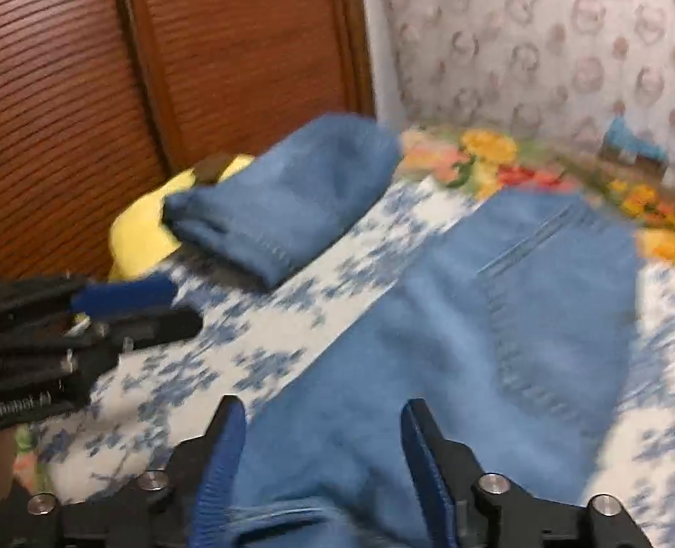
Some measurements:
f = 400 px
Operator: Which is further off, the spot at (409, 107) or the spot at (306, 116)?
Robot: the spot at (409, 107)
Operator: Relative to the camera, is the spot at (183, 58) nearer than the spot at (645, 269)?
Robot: nope
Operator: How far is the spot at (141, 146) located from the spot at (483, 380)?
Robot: 872 millimetres
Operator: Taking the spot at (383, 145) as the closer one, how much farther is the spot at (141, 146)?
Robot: 335 millimetres
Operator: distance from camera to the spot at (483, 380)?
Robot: 172 millimetres
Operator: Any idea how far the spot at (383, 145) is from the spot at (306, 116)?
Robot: 768 millimetres
